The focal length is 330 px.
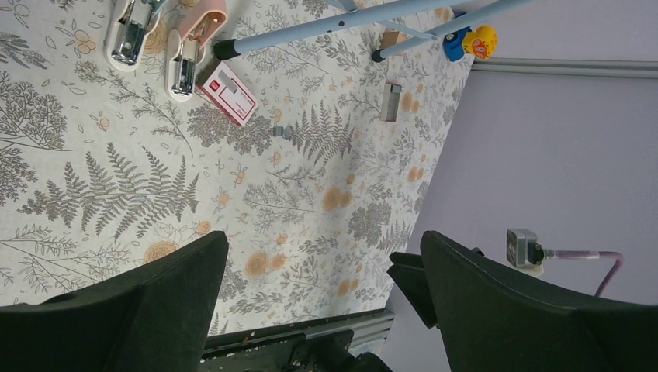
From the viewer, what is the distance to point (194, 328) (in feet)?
0.36

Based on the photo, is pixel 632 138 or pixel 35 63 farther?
pixel 632 138

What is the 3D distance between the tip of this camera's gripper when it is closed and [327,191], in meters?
0.42

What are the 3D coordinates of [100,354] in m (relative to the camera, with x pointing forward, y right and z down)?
(0.065, -0.045, 0.033)

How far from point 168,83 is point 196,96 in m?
0.04

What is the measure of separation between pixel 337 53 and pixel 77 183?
0.37 m

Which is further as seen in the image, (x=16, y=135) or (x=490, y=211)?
(x=490, y=211)

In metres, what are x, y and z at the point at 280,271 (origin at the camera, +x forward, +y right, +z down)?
(0.537, -0.081, 0.132)

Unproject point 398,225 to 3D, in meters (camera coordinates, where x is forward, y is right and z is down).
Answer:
(0.806, 0.163, 0.088)

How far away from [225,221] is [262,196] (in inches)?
2.49

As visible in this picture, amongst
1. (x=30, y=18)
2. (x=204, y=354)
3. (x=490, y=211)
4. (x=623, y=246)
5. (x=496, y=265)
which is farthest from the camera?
(x=490, y=211)

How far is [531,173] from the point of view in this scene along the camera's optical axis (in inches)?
31.31

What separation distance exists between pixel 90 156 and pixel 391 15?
0.987 feet

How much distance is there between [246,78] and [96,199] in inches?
8.10

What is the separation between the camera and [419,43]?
458 millimetres

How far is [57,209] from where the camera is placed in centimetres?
29.5

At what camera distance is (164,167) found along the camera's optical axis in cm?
35.5

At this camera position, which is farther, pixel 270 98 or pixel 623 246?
pixel 623 246

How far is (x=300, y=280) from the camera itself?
583mm

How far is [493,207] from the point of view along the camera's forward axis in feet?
2.74

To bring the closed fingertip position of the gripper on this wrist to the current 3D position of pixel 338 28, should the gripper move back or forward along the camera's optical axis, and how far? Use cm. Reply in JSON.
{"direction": "forward", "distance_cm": 16.0}

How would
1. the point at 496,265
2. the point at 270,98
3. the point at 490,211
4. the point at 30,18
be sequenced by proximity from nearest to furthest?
the point at 496,265 → the point at 30,18 → the point at 270,98 → the point at 490,211

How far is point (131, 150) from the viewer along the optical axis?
1.073 feet

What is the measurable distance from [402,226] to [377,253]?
10.6 cm

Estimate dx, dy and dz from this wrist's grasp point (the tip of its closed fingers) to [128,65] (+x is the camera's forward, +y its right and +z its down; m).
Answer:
(0.148, -0.180, -0.131)

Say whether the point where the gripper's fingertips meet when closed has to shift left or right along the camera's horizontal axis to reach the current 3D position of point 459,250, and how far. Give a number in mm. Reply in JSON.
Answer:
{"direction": "right", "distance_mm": 45}

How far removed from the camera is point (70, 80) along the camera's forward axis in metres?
0.28
